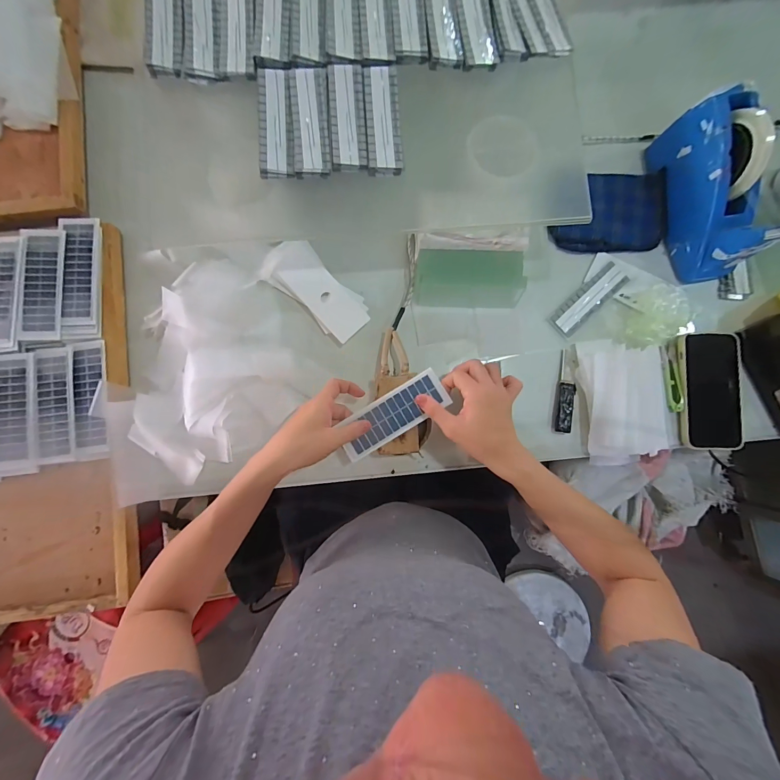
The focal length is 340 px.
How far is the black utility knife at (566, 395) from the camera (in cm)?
48.1
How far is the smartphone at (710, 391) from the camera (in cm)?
48.0
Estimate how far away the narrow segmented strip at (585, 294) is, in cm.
49.5
